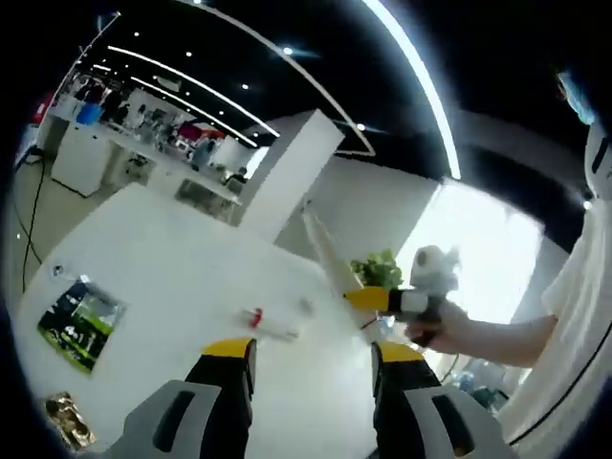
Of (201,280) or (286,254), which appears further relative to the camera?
(286,254)

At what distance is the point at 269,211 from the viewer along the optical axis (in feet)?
9.123

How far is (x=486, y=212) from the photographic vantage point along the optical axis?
6.300 feet

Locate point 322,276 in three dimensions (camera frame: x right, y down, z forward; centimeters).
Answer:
(4.4, 17.6, 130.5)

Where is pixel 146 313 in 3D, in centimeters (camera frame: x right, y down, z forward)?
(-28.5, 10.7, 24.0)

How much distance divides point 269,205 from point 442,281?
271.4 centimetres

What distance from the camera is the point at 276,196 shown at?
273.6 cm

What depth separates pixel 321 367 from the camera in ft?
1.358

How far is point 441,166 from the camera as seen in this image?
7.974 feet

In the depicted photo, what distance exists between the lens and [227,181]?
12.113 feet

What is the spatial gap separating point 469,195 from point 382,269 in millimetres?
2138

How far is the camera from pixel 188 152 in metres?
3.616

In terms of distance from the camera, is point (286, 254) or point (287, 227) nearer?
point (286, 254)

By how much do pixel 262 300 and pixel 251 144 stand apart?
563.8 centimetres

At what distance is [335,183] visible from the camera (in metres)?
3.530

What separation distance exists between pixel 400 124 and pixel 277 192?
198.3 cm

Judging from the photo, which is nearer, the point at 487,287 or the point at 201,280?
the point at 201,280

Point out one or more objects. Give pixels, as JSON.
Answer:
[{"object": "white short sleeve", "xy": [570, 296]}]
